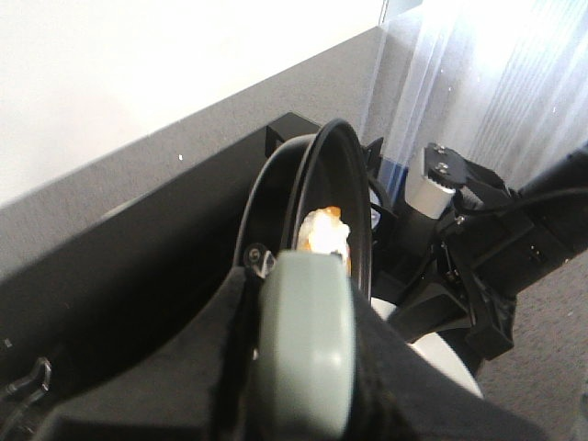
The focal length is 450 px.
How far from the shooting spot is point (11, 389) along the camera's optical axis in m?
0.306

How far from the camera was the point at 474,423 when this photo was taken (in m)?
0.060

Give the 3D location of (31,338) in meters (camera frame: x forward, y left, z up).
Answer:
(0.409, 0.237, -0.125)

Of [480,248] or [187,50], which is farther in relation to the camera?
[187,50]

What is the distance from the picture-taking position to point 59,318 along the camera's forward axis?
16.77 inches

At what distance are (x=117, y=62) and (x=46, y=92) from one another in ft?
0.298

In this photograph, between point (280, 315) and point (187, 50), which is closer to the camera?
point (280, 315)

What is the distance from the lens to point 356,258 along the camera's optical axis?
0.889ft

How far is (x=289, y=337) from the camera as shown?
0.084m

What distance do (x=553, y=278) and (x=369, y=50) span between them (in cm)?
65.1

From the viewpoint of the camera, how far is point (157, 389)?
0.064 meters

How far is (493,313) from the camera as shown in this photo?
0.287m

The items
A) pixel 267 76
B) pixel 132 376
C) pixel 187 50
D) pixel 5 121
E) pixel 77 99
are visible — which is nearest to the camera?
pixel 132 376

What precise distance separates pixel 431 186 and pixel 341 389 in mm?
220

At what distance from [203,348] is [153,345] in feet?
1.180

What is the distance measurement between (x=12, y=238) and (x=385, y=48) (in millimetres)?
847

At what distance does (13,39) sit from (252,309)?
0.458m

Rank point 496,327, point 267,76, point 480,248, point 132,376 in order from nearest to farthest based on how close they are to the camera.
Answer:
point 132,376
point 496,327
point 480,248
point 267,76

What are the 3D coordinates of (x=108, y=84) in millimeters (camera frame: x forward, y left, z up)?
(549, 225, 139)

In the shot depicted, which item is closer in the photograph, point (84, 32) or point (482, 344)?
point (482, 344)

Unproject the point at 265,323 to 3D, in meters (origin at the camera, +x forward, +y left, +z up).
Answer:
(0.091, 0.006, -0.025)

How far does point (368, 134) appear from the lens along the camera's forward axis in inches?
29.07

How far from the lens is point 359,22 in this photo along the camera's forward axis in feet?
3.276
